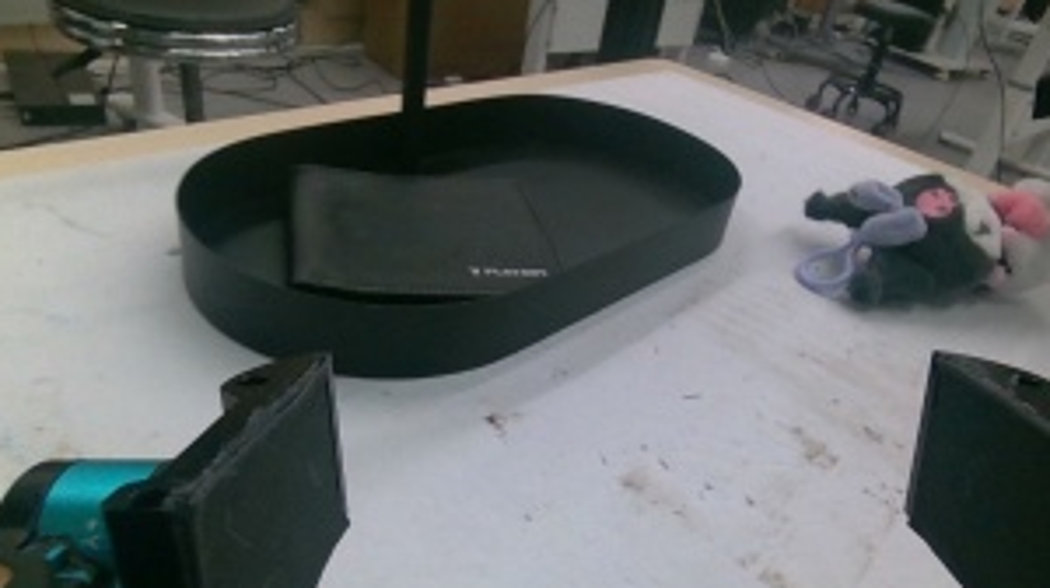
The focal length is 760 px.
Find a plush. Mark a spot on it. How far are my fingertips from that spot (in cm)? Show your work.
Where the fingertips would meet: pixel (625, 439), depth ≈ 11.4 cm
Plush: pixel (943, 243), depth ≈ 36.8 cm
Ahead = object depth - fingertip depth = 36.8 - 11.4 = 25.4 cm
Right of the fingertips ≈ 17.7 cm
Down from the fingertips ≈ -7.8 cm
Straight-line distance = √(ahead² + right² + down²) = √(25.4² + 17.7² + (-7.8)²) = 31.9 cm
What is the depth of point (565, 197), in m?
0.417
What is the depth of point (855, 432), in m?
0.291
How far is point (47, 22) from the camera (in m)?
1.922
